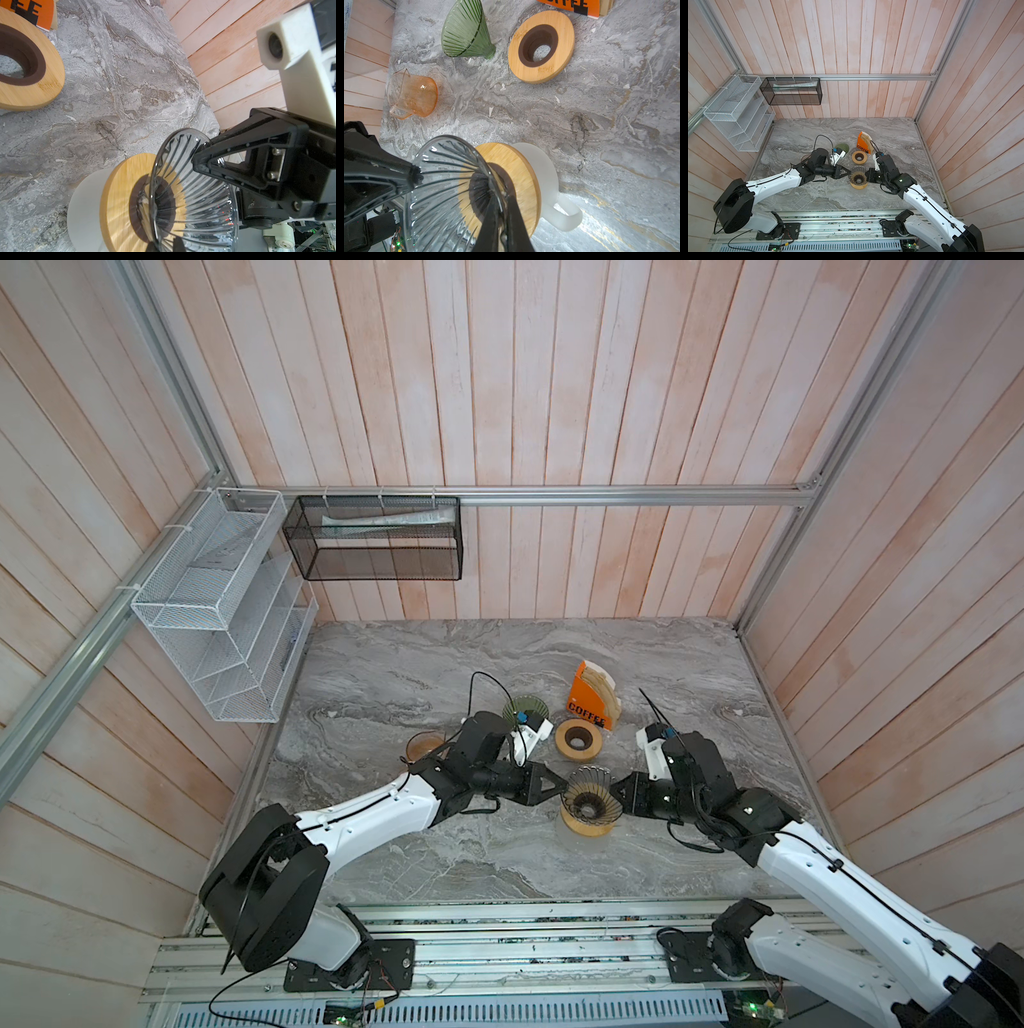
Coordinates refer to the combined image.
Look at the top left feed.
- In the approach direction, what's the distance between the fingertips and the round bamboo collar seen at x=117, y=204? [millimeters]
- About 41 millimeters
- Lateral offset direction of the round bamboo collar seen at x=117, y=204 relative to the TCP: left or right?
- Left
